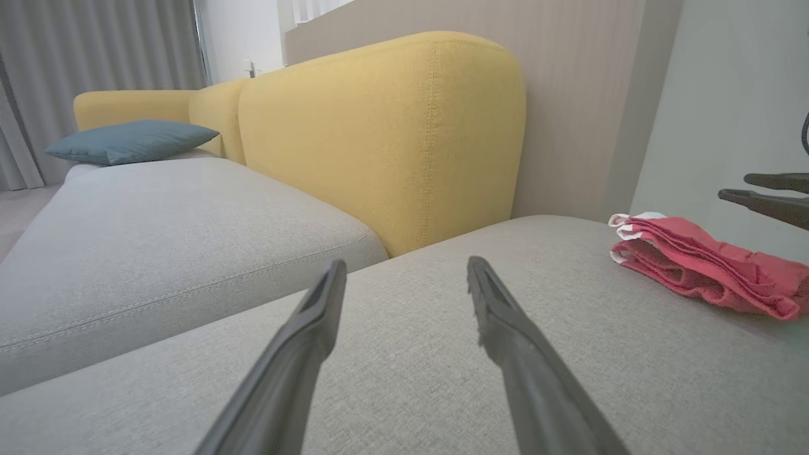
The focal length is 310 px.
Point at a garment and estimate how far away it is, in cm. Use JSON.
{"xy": [701, 266], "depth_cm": 26.2}
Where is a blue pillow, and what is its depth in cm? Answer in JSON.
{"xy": [126, 140], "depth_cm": 113.5}
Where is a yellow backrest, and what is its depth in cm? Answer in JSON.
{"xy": [380, 138], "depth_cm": 57.0}
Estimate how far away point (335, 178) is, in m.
0.723
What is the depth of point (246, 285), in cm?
41.3
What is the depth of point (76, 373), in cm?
21.1
